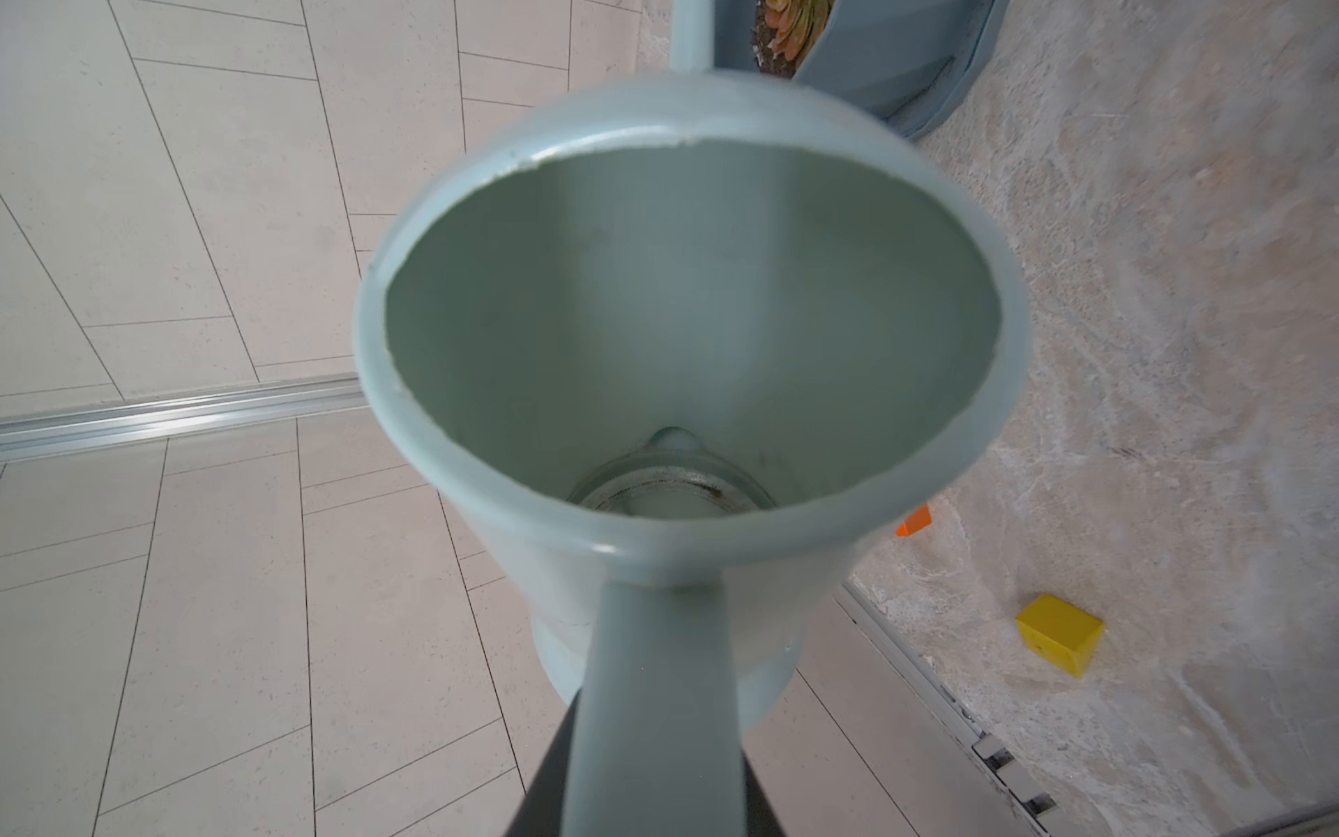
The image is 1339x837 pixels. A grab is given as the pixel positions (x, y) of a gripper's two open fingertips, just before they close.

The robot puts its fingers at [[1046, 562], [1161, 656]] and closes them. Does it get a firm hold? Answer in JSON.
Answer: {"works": false, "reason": "slips"}

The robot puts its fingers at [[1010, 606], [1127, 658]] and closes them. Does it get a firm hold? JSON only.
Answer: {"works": true}

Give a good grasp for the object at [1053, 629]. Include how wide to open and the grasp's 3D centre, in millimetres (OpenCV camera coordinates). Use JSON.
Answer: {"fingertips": [[1010, 612], [1115, 670]], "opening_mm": 51, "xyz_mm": [243, 111, 276]}

